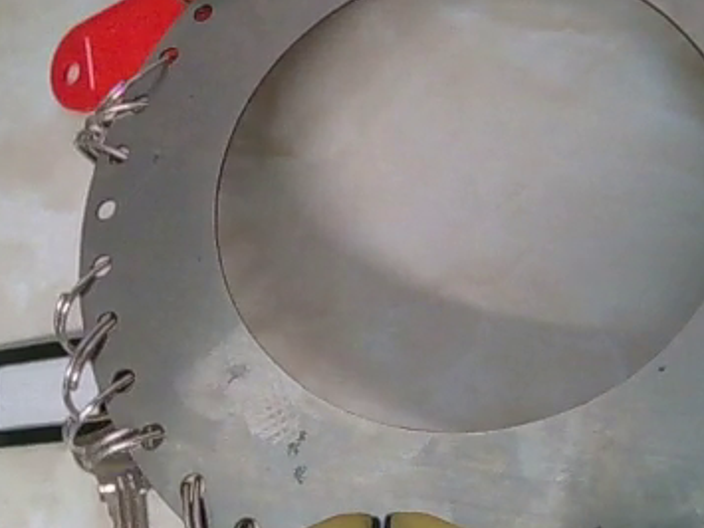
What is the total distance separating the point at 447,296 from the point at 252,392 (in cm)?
4.0

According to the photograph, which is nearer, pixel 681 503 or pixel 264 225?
pixel 681 503

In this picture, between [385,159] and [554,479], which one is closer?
[554,479]

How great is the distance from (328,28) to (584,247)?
0.07 meters

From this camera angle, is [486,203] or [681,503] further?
[486,203]

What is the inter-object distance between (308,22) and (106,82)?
0.172 feet

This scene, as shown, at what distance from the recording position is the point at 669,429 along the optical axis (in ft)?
0.37

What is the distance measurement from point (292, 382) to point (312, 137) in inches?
2.13

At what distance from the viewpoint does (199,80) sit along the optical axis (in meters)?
0.16

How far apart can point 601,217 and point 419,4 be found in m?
0.06

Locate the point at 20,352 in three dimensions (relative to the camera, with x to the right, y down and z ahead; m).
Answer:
(-0.075, 0.020, 0.178)

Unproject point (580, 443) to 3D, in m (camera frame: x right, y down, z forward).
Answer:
(0.034, 0.027, 0.116)

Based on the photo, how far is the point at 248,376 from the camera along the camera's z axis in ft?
0.44

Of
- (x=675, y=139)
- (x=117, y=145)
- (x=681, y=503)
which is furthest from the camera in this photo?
(x=117, y=145)

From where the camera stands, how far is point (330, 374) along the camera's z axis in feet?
0.50

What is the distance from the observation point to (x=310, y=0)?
0.514 ft

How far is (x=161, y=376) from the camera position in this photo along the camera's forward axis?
0.457ft

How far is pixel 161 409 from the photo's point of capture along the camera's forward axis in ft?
0.45

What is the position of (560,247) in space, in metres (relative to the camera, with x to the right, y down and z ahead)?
(0.038, -0.003, 0.140)

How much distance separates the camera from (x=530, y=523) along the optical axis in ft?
0.38

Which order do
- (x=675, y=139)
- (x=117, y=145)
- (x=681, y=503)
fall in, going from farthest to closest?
(x=117, y=145) > (x=675, y=139) > (x=681, y=503)

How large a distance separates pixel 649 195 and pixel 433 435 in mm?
57

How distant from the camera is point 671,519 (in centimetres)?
10.9
